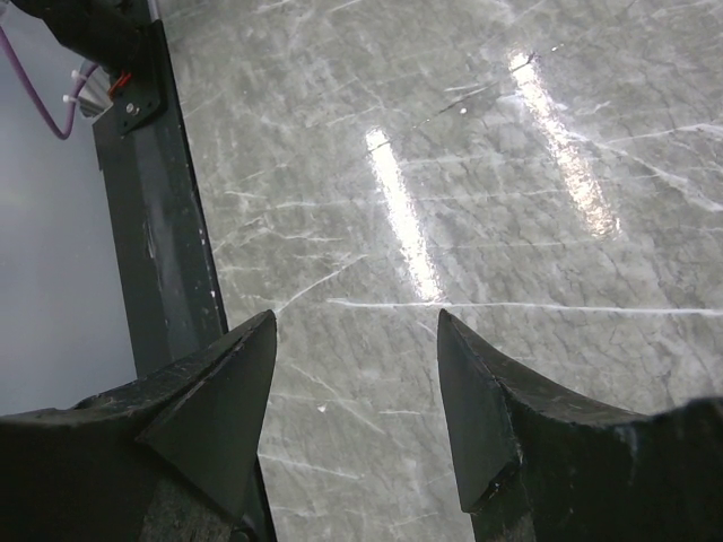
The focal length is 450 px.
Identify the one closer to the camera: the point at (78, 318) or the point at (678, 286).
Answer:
The point at (678, 286).
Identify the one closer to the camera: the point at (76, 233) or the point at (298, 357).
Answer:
The point at (298, 357).
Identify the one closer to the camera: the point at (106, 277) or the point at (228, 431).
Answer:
The point at (228, 431).
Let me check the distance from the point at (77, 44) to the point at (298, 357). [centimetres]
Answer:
Approx. 38.6 cm.
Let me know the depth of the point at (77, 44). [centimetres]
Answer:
Approx. 43.8 cm.
